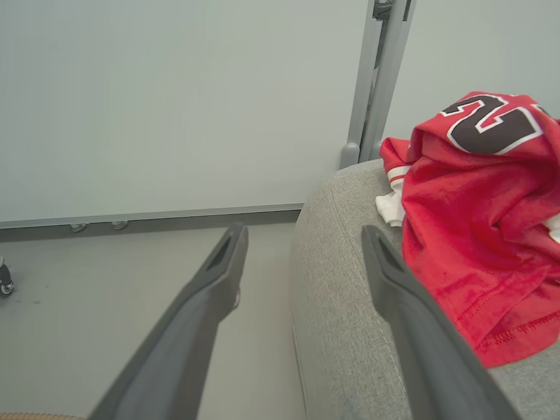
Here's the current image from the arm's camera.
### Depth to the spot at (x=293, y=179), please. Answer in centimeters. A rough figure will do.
~65 centimeters.

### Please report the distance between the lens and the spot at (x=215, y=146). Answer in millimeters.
~586 millimeters.

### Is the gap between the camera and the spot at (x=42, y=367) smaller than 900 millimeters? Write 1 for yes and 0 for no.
1

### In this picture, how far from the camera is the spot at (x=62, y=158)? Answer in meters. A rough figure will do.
~0.57 meters.

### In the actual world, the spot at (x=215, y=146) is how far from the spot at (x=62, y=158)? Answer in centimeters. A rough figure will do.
~30 centimeters.

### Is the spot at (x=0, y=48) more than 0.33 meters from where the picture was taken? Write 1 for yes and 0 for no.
1

